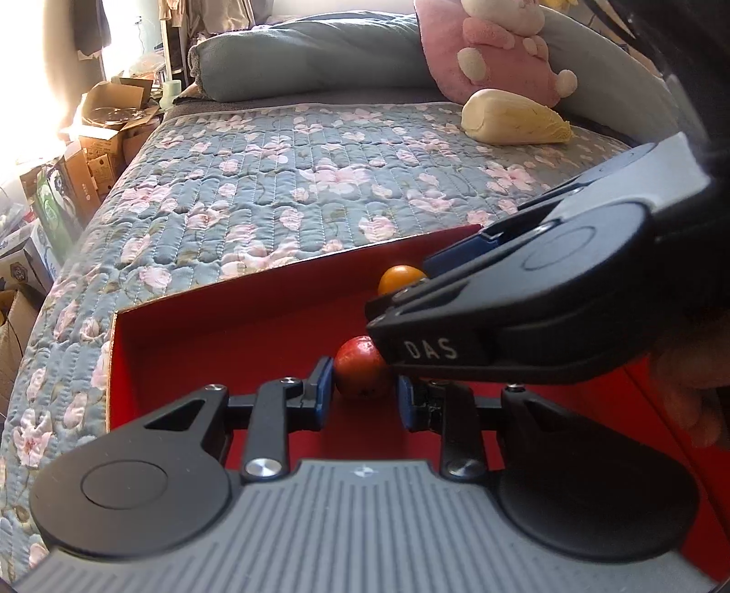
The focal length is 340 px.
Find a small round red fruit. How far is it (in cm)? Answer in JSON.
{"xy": [363, 375], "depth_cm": 13.0}
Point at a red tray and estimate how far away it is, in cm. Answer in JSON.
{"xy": [244, 332], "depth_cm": 18.4}
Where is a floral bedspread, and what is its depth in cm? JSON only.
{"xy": [221, 196], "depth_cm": 29.3}
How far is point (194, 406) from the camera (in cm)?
8.3
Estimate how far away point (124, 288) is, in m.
0.203
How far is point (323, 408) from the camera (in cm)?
11.0
